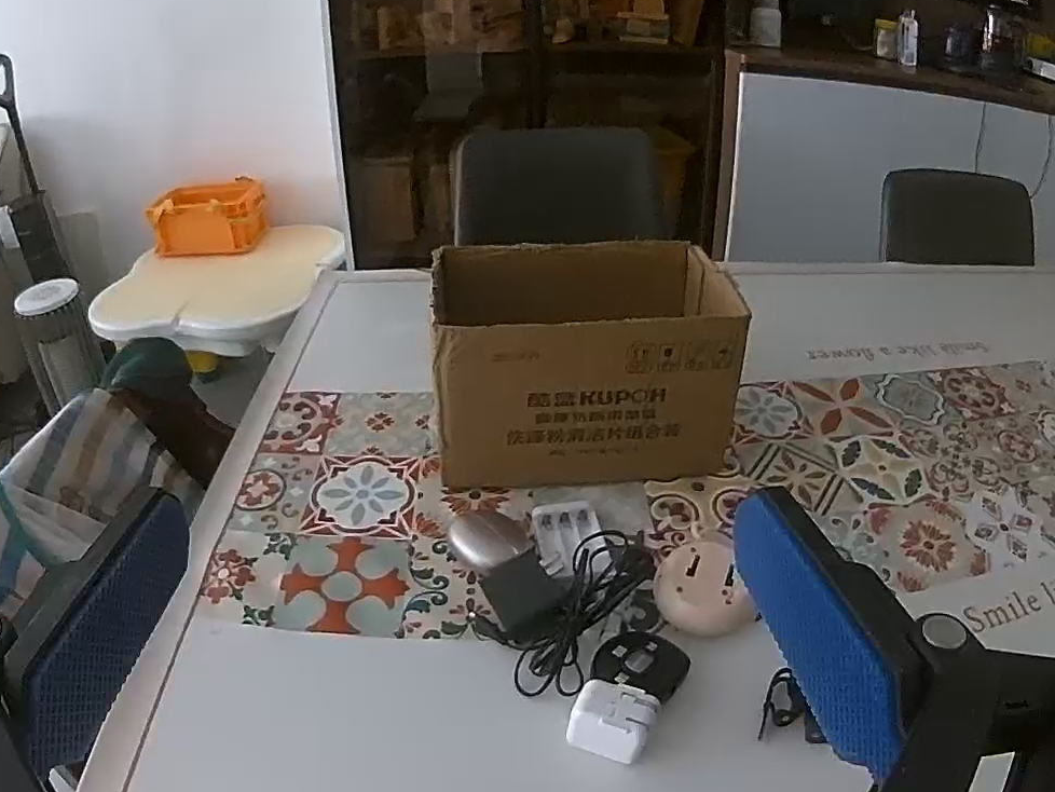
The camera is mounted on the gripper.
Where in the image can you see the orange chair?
I can't find the orange chair in this picture.
Check whether the camera can see a grey mouse.
Yes
how far away is the white table at (383, 777) from the camera in this shot
30.1 cm
Point to an open cardboard box.
(587, 388)
